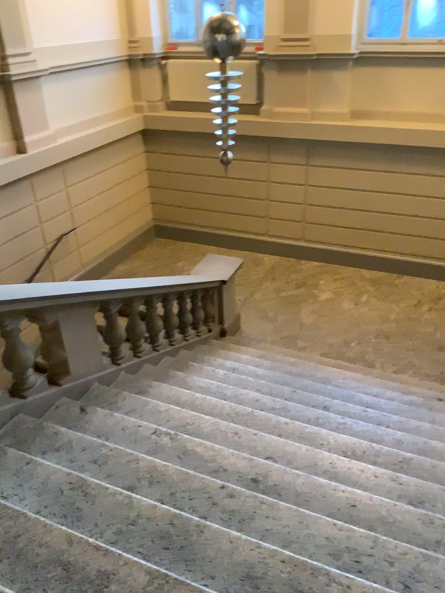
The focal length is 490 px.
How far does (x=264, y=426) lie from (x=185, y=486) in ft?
3.35

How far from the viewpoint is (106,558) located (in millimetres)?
1845

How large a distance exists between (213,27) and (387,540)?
4357mm

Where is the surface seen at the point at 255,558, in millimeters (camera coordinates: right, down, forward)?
(137, 1098, 2008)

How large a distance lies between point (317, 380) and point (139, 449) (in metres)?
2.31

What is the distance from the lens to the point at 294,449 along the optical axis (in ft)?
10.1

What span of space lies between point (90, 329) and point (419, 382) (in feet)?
10.6

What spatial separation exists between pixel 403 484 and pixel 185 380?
1.92 meters

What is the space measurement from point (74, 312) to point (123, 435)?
0.93 metres

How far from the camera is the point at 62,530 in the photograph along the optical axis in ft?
6.37

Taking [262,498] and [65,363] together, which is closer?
[262,498]

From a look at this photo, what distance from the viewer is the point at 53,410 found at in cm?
313

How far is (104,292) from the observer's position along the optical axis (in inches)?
138

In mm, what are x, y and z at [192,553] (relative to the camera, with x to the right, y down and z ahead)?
(-120, 1083, 2016)

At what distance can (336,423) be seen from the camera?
11.8 feet

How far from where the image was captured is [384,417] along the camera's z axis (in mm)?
3867

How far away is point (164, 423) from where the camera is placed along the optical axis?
3.19 metres

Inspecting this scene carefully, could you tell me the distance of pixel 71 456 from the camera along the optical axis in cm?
263

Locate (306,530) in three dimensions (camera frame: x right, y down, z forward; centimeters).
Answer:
(39, 111, 226)
